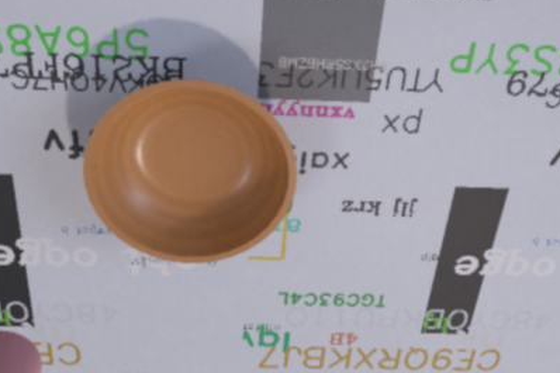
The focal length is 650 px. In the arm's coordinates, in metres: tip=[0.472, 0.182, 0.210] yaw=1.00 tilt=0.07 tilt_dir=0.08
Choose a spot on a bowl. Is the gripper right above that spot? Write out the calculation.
Bowl: at (190, 171)
Where the gripper would land: (278, 72)
Error right in the image ≈ -0.034 m
Error up in the image ≈ -0.041 m
Image right, in the arm's axes = (cos(yaw), sin(yaw)) = (cos(1.00), sin(1.00)) = (0.540, 0.841)
Image up, in the arm's axes = (-sin(yaw), cos(yaw)) = (-0.841, 0.540)
Move = error right * image right + error up * image up = -0.034 * (0.540, 0.841) + (-0.041) * (-0.841, 0.540) = (0.016, -0.051) m
Goal = tip + move = (0.472, 0.182) + (0.016, -0.051) = (0.488, 0.131) m
Distance to move = sqrt(0.016^2 + (-0.051)^2) = 0.053 m
Lined up (within 0.02 m)? 0.053 >= 0.02, so no
